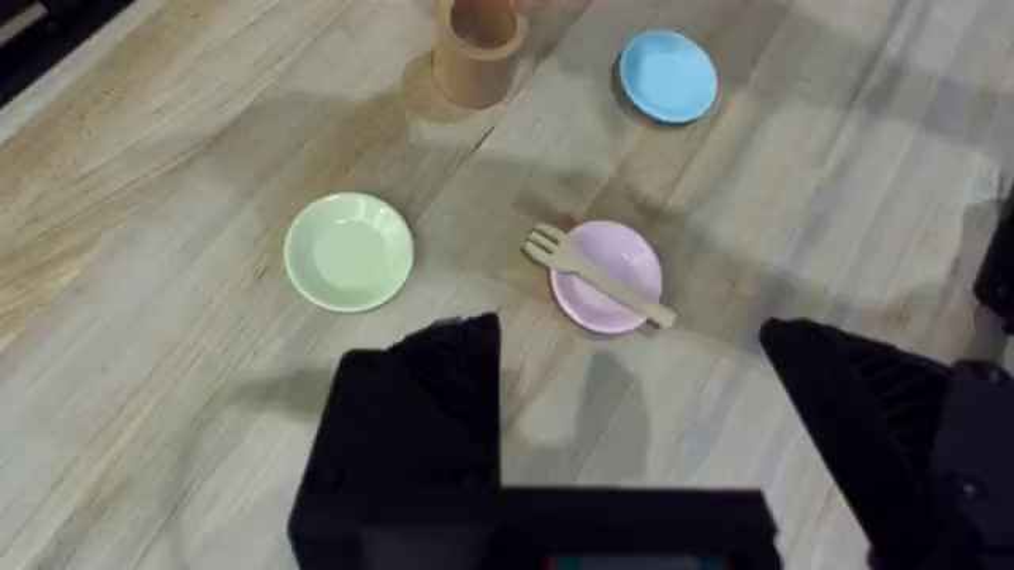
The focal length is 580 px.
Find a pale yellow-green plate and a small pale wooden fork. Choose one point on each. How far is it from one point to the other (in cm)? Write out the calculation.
Pale yellow-green plate: at (350, 250), depth ≈ 37.2 cm
Small pale wooden fork: at (599, 277), depth ≈ 38.5 cm
Difference across the image ≈ 16.3 cm
Depth difference = 38.5 − 37.2 = 1.3 cm
Total distance = √(difference across the image² + depth difference²) = √(16.3² + 1.3²) = 16.4 cm
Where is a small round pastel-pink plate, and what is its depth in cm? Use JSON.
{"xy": [623, 250], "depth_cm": 40.3}
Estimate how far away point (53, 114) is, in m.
0.363
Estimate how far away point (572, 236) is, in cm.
39.6
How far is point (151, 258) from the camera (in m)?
0.353
